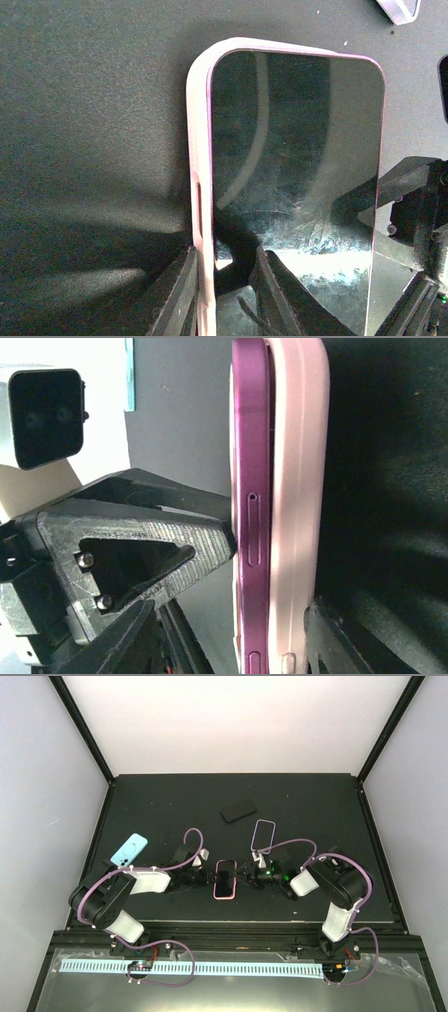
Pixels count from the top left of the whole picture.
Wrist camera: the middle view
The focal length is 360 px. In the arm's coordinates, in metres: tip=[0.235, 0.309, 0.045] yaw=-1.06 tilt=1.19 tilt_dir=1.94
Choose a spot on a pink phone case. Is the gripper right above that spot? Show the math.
Pink phone case: at (296, 501)
Going straight down, the gripper lands at: (259, 611)
Error right in the image ≈ 0.006 m
Error up in the image ≈ 0.032 m
Image right, in the arm's axes = (cos(yaw), sin(yaw)) = (cos(-1.06), sin(-1.06)) = (0.489, -0.872)
Image up, in the arm's axes = (-sin(yaw), cos(yaw)) = (0.872, 0.489)
Move = error right * image right + error up * image up = 0.006 * (0.489, -0.872) + 0.032 * (0.872, 0.489) = (0.031, 0.010) m
New position = tip + move = (0.235, 0.309) + (0.031, 0.010) = (0.266, 0.319) m
Length of the move = sqrt(0.031^2 + 0.010^2) = 0.033 m
Lined up (within 0.02 m)? 0.033 >= 0.02, so no
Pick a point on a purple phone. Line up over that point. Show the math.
Purple phone: at (250, 501)
Going straight down, the gripper lands at: (259, 611)
Error right in the image ≈ -0.002 m
Error up in the image ≈ 0.031 m
Image right, in the arm's axes = (cos(yaw), sin(yaw)) = (cos(-1.06), sin(-1.06)) = (0.489, -0.872)
Image up, in the arm's axes = (-sin(yaw), cos(yaw)) = (0.872, 0.489)
Move = error right * image right + error up * image up = -0.002 * (0.489, -0.872) + 0.031 * (0.872, 0.489) = (0.026, 0.017) m
New position = tip + move = (0.235, 0.309) + (0.026, 0.017) = (0.261, 0.326) m
Length of the move = sqrt(0.026^2 + 0.017^2) = 0.031 m
Lined up to begin with (within 0.02 m)? 0.031 >= 0.02, so no
